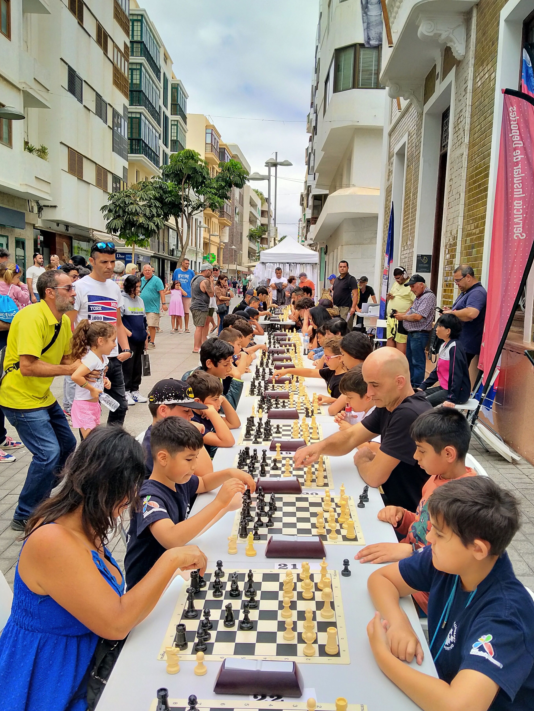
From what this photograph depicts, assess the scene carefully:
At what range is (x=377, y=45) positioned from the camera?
41.8 feet

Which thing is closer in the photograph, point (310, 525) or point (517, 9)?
point (310, 525)

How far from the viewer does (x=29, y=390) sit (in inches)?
163

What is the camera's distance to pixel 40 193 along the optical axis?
68.2 feet

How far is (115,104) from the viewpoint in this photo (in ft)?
101

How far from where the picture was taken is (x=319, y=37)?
102 ft

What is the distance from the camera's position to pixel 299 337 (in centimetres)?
1051

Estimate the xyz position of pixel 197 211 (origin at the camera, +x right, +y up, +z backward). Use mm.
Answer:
(-3829, 7919, -31220)

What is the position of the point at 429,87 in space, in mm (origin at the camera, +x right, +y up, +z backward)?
(3125, 5153, -10896)

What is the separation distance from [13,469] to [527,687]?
5220 millimetres

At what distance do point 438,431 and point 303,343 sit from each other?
761cm

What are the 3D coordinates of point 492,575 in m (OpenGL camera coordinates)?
(0.69, -0.68, -1.72)

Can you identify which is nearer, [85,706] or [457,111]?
[85,706]

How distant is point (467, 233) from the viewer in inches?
320

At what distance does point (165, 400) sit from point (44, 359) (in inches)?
61.9

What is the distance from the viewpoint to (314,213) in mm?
38539

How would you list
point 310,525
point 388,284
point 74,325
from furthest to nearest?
point 388,284 → point 74,325 → point 310,525

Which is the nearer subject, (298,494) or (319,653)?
(319,653)

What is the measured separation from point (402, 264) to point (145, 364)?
680cm

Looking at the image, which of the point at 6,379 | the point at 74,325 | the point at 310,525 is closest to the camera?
the point at 310,525

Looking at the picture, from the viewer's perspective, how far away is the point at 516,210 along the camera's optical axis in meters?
5.86

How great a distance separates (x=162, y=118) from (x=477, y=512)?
5028 cm

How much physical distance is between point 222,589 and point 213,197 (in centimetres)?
2732
